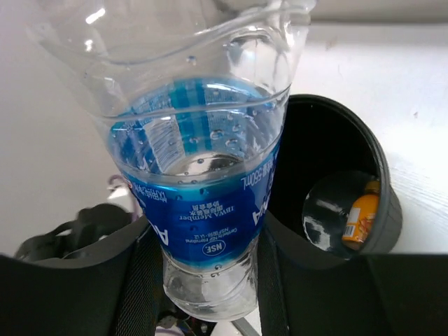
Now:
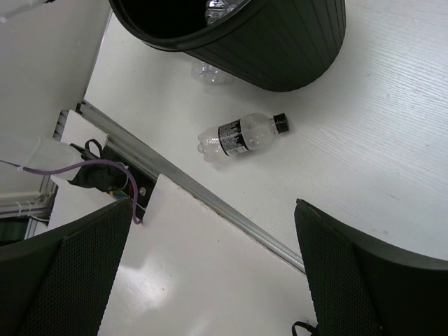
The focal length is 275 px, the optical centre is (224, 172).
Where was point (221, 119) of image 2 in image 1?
hidden
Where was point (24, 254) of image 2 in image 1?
on the gripper
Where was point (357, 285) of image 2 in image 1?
on the gripper
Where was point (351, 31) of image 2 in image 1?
[407, 224]
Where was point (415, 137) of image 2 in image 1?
out of view
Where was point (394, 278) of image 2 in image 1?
on the gripper
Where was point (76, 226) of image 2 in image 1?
on the gripper
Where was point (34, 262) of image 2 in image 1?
on the gripper
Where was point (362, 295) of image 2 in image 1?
on the gripper
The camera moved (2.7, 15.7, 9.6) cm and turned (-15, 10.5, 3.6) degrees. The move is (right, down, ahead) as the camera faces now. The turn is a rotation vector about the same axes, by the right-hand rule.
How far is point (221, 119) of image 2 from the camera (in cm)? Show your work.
Match in image 1: hidden, so can't triangulate
Depth by eye ≈ 52.9 cm
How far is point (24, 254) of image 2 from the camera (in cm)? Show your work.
Match in image 1: it moves with the camera, so can't triangulate
Depth by eye ≈ 7.4 cm
